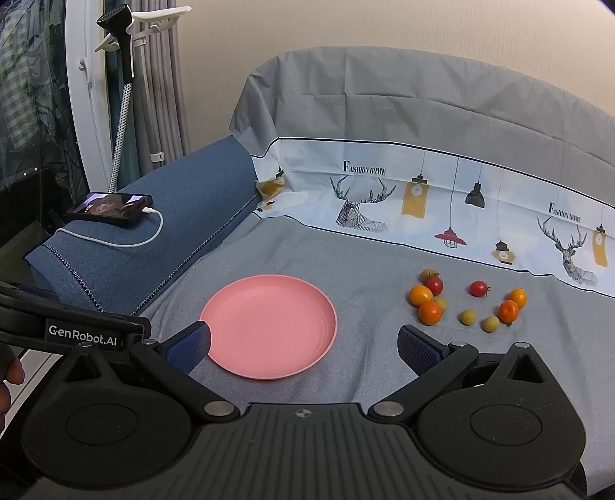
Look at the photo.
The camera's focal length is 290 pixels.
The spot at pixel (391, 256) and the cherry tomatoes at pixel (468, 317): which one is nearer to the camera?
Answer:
The cherry tomatoes at pixel (468, 317).
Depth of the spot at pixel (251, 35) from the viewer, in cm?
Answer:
75.4 centimetres.
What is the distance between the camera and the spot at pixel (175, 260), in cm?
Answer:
46.2 centimetres.
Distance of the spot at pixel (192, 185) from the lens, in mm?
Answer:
511 millimetres.
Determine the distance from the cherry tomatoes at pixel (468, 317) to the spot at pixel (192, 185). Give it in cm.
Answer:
54.3 centimetres.
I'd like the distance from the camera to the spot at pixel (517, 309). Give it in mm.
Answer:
384 millimetres.
